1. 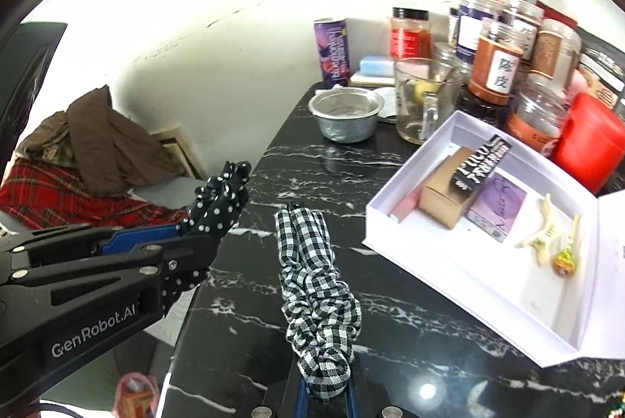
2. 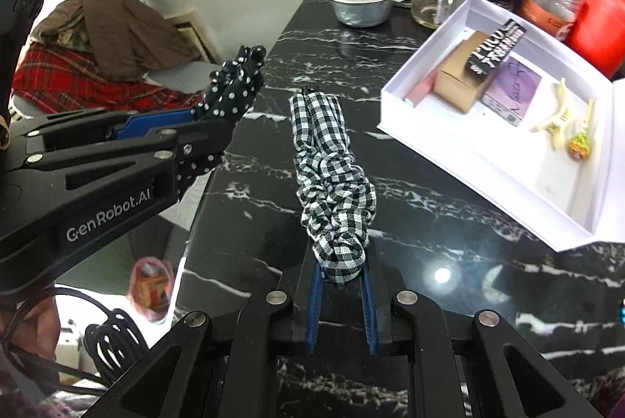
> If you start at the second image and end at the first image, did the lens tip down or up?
up
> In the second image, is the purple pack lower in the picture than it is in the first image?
no
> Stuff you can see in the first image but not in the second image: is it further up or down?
up
